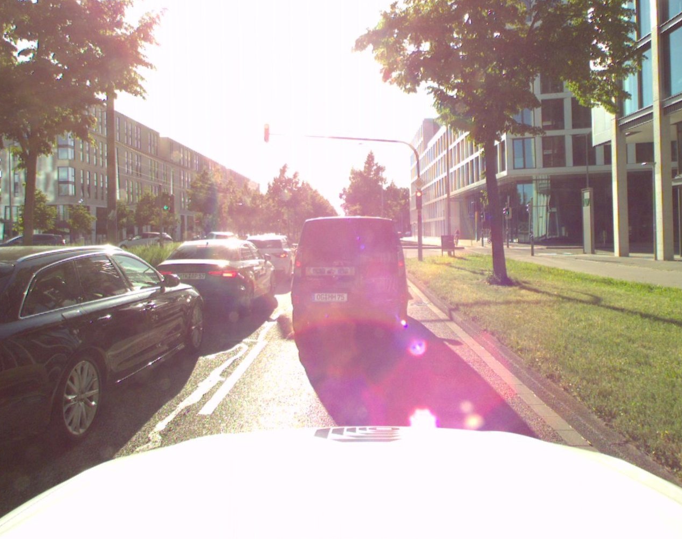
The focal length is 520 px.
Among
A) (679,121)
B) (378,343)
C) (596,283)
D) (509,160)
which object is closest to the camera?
(378,343)

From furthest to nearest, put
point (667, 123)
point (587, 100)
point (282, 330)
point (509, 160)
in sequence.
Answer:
point (509, 160) → point (667, 123) → point (587, 100) → point (282, 330)

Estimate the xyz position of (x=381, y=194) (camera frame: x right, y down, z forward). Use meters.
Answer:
(5.32, -9.51, 65.81)

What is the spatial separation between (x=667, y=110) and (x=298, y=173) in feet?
164

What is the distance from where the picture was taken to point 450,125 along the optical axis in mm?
13975

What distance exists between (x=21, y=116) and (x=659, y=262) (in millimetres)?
23814

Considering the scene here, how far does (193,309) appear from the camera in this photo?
664cm

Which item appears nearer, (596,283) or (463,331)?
(463,331)

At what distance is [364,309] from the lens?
7561mm

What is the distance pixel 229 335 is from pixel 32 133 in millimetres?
9744

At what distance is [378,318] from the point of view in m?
7.76

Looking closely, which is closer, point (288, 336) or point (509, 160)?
point (288, 336)

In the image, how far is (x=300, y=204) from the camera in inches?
2690

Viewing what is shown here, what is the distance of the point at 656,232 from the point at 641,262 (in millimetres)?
2448

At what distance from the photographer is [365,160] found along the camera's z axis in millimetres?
67913

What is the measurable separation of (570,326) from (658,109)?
2192 centimetres

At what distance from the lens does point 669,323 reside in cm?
763

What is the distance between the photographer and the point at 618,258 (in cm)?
2559

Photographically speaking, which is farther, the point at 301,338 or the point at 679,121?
the point at 679,121

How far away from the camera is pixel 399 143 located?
23261 mm

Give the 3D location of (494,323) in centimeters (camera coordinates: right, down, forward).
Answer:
(227, 77, 770)

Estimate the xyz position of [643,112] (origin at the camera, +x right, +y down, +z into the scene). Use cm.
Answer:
(1527, -776, 2542)

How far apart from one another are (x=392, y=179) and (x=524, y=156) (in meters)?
23.4
